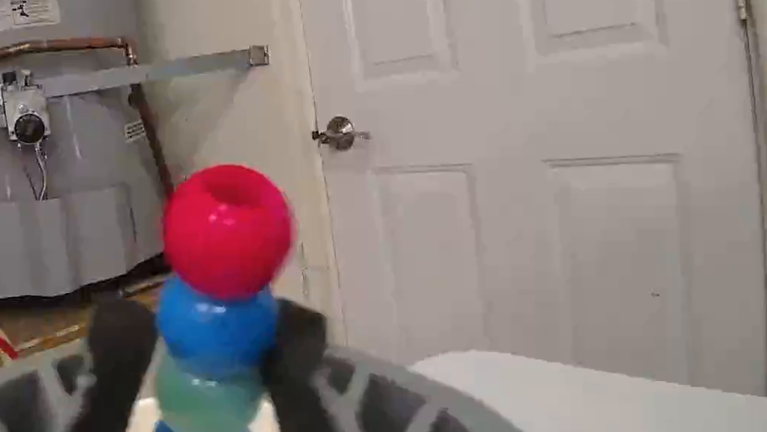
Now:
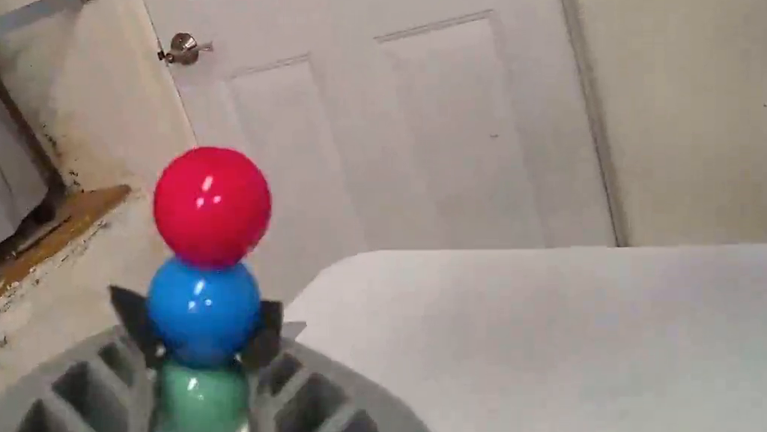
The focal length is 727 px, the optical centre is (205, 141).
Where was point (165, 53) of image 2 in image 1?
[320, 133]
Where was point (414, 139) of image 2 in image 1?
[566, 279]
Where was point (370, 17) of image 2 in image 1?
[543, 137]
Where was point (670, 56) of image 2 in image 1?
out of view
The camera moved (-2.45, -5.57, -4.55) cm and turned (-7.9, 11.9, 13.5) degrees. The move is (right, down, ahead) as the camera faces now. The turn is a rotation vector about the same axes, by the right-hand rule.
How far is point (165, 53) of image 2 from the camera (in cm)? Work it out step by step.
Same point in image 1: (320, 133)
Lens distortion: small
With the camera's turn undone = (320, 133) rotated by (7.9, -11.9, -13.5) degrees = (153, 24)
Disparity in y = 24 - 53 = -29 px
Pixels from centre = 24 - 141 = -117 px
Depth = (focal length * move down - pixels from centre * move ahead) / disparity = (727 * (-5.57) - (-117) * (-4.55)) / (-29) = (-4049.39 - 532.35) / (-29) = -4581.74 / (-29) = 158.0 cm
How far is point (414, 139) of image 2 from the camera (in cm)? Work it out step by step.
Same point in image 1: (566, 279)
Lens distortion: too large to triangulate
Depth by eye ≈ 137.4 cm
